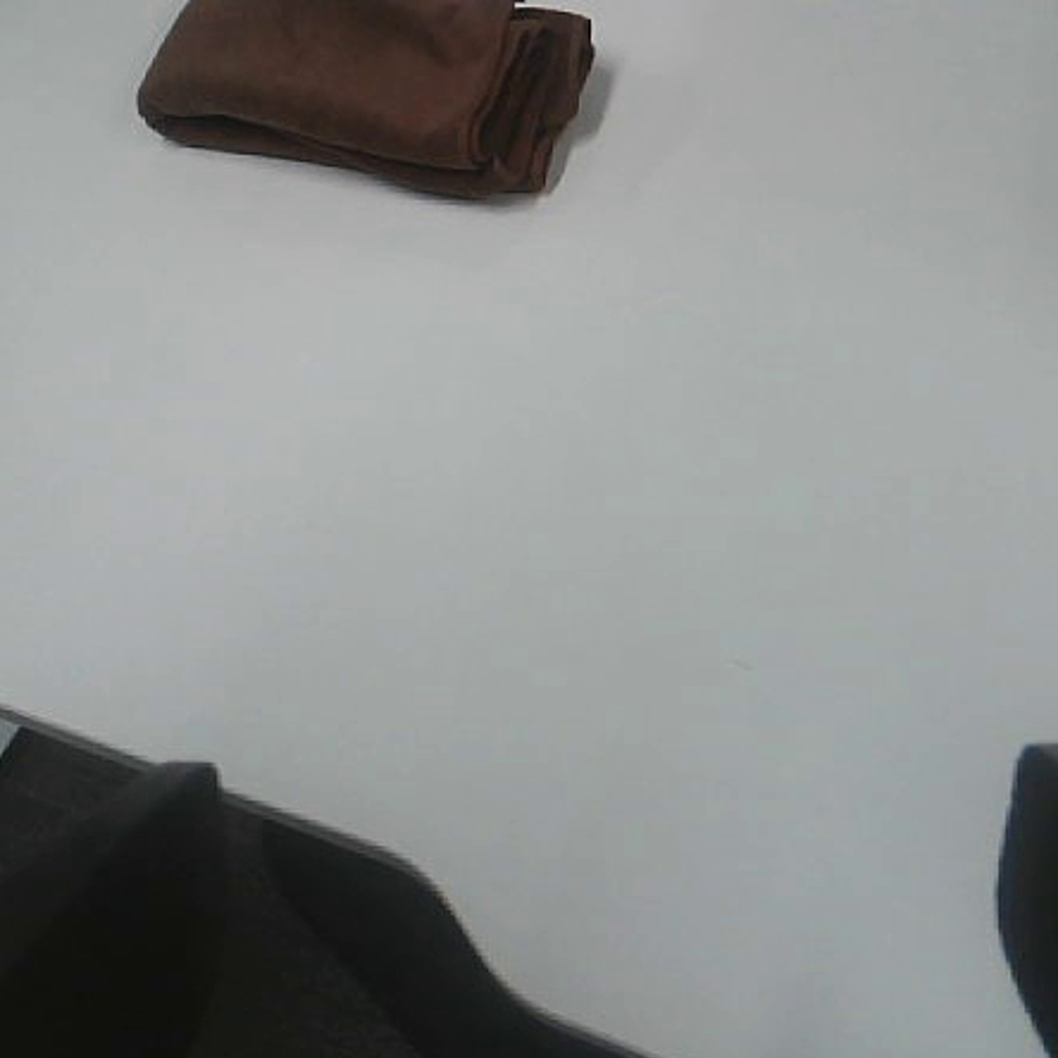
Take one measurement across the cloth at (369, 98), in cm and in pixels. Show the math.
Actual span ≈ 18.1 cm
Opposite edges: (139, 98), (577, 98)
Span in the image = 577 − 139 = 438 px
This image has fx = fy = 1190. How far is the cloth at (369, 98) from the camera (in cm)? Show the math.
Distance = focal length × actual span / span in the image = 1190 × 18.1 / 438 = 49.2 cm
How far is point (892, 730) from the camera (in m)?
0.365
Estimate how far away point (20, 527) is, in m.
0.410
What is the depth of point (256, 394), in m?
0.439
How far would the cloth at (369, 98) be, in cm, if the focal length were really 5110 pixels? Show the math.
Distance = focal length × actual span / span in the image = 5110 × 18.1 / 438 = 211.2 cm
